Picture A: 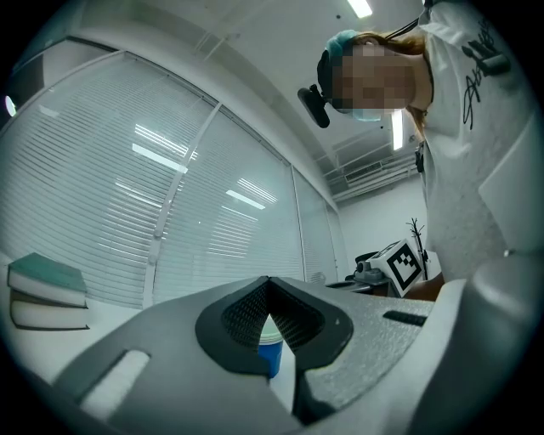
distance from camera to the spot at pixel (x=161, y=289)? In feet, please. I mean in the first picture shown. 1.2ft
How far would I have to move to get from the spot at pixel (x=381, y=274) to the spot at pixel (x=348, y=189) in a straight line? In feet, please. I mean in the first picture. 11.5ft
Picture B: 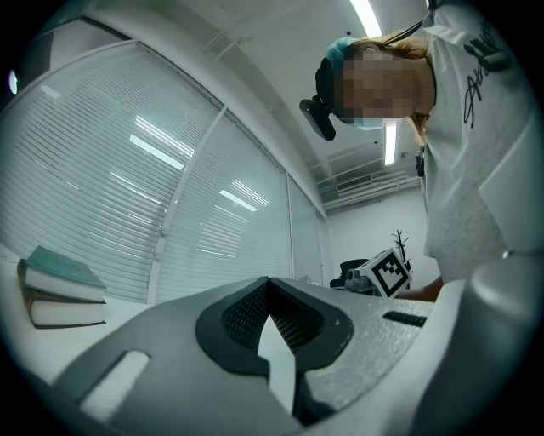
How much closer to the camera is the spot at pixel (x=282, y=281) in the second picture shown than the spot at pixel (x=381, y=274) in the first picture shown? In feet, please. 0.2ft
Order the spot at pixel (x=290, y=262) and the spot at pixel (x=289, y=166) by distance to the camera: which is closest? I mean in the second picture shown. the spot at pixel (x=290, y=262)
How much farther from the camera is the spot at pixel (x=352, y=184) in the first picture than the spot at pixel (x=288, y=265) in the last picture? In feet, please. 5.6ft
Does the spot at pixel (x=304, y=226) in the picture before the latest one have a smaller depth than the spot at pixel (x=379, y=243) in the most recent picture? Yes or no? yes
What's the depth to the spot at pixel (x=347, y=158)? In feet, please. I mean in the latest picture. 8.9ft
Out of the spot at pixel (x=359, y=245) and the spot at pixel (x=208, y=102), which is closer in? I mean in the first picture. the spot at pixel (x=208, y=102)
